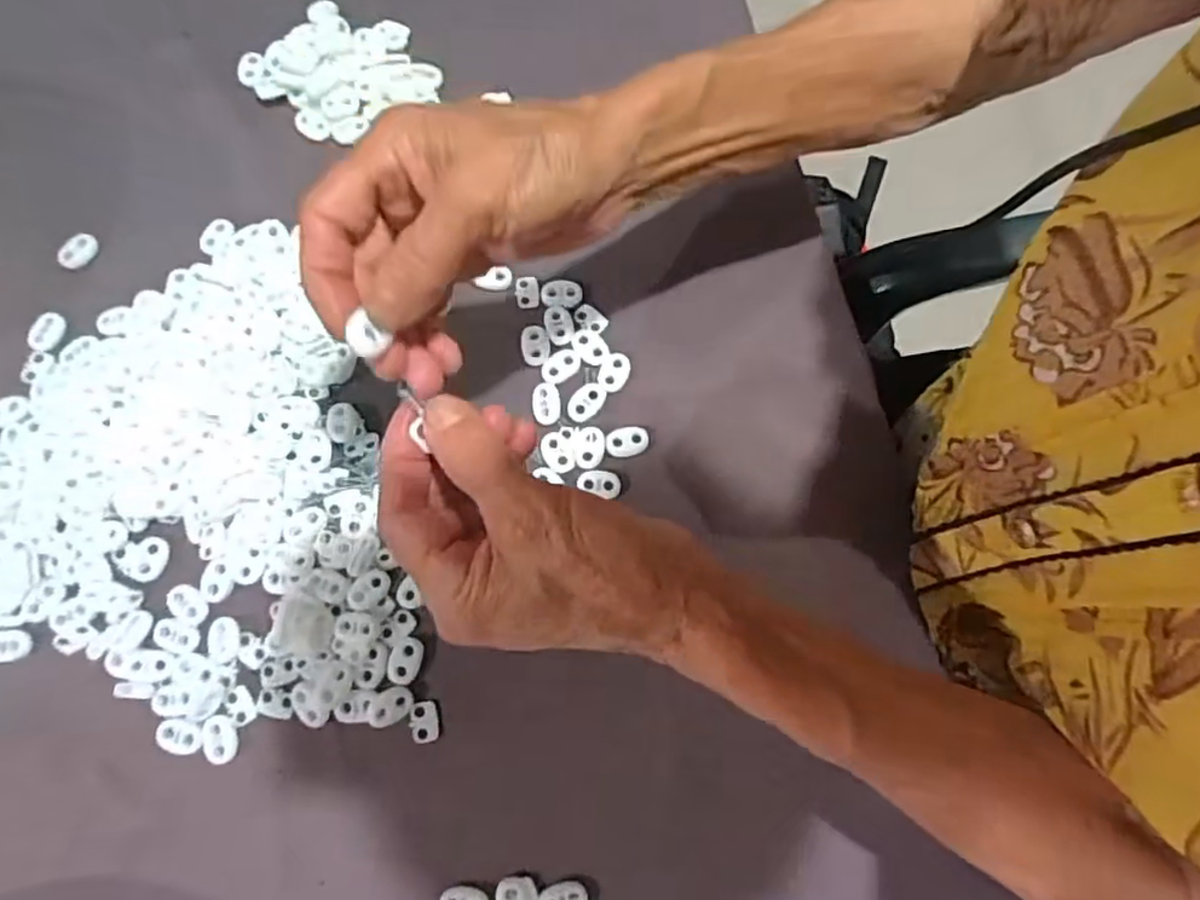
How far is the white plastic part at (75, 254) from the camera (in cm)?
40.9
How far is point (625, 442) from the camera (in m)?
0.38
